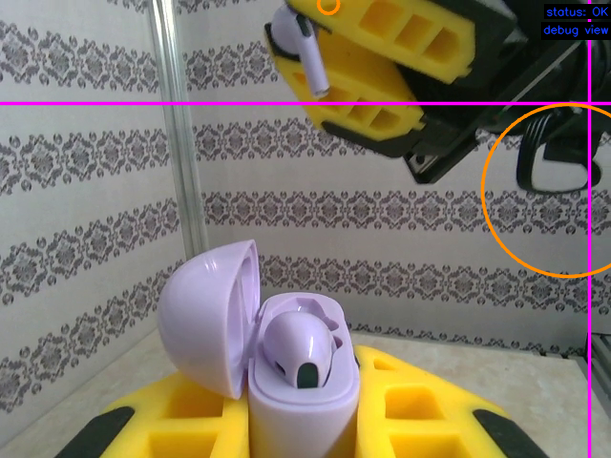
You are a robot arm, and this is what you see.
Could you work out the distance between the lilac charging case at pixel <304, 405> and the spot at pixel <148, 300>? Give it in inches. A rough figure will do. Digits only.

28

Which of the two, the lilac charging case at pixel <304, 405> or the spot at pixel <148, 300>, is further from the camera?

spot at pixel <148, 300>

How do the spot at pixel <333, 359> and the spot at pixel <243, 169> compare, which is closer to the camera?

spot at pixel <333, 359>

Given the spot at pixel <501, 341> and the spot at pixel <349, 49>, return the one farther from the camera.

spot at pixel <501, 341>

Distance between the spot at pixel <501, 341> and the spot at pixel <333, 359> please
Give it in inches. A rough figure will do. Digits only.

28

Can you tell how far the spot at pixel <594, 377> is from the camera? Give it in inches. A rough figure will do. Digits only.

21

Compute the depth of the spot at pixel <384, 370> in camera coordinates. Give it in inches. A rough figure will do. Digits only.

3

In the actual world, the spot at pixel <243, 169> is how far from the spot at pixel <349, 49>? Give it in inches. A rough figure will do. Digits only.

24

